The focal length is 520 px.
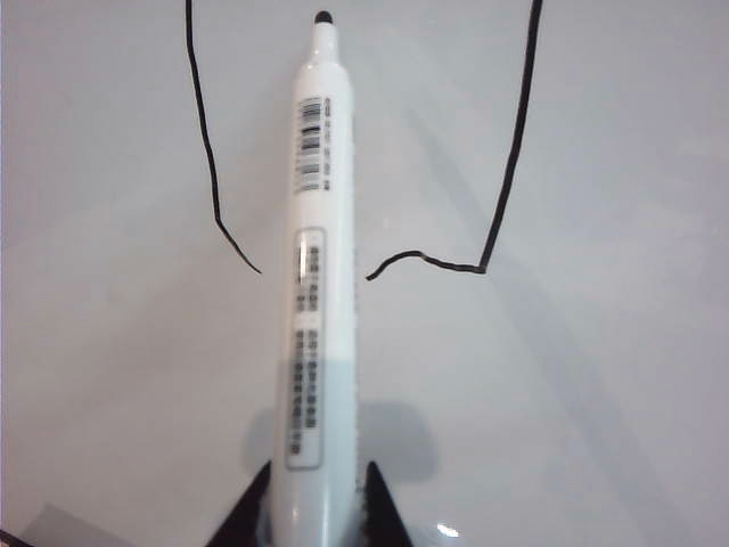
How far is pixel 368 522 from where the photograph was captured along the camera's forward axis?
81 millimetres

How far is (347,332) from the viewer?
9.5 centimetres

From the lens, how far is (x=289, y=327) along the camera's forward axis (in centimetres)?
9.4

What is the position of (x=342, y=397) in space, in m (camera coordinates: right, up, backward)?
(-0.005, -0.022, -0.091)

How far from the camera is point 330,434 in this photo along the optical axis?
0.286ft

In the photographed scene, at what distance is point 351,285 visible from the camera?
0.10 meters

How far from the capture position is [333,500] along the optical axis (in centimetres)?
8.2

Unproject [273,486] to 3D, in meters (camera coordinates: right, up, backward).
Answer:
(-0.016, -0.035, -0.085)

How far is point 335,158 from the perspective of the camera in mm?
108

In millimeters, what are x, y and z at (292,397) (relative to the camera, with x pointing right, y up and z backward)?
(-14, -21, -89)

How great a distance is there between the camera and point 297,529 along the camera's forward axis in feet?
0.26

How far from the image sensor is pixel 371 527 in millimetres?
80
